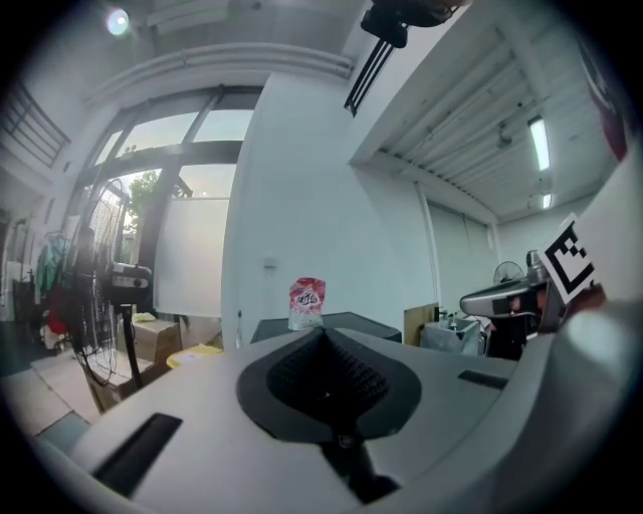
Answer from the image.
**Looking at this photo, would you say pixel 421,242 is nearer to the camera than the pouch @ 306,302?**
Nope.

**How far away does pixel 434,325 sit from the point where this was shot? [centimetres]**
142.8 centimetres.

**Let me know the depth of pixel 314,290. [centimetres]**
85.8 centimetres.

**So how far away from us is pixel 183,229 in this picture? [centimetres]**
133.8 centimetres.

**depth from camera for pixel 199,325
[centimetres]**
125.5 centimetres.

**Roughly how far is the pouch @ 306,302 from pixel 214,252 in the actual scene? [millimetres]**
1265 millimetres.

